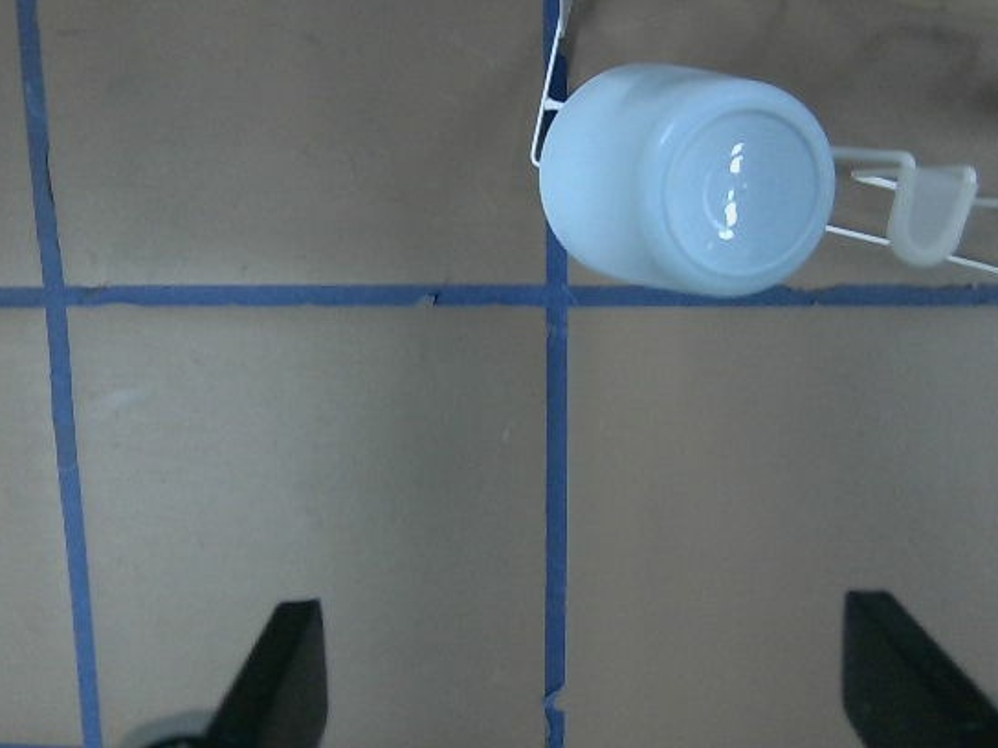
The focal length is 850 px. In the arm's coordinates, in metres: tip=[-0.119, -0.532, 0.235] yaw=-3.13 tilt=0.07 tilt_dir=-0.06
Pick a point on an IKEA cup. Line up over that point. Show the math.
IKEA cup: at (688, 178)
Where the gripper would land: (576, 388)
Gap right in the image ≈ 0.030 m
Gap up in the image ≈ 0.086 m
Image right, in the arm's axes = (cos(yaw), sin(yaw)) = (cos(-3.13), sin(-3.13)) = (-1.000, -0.012)
Image up, in the arm's axes = (-sin(yaw), cos(yaw)) = (0.012, -1.000)
Move = gap right × image right + gap up × image up = 0.030 × (-1.000, -0.012) + 0.086 × (0.012, -1.000) = (-0.029, -0.086) m
New position = tip + move = (-0.119, -0.532) + (-0.029, -0.086) = (-0.148, -0.618) m
Length of the move = √((-0.029)² + (-0.086)²) = 0.091 m
Lined up already (within 0.02 m)? 0.091 ≥ 0.02, so no
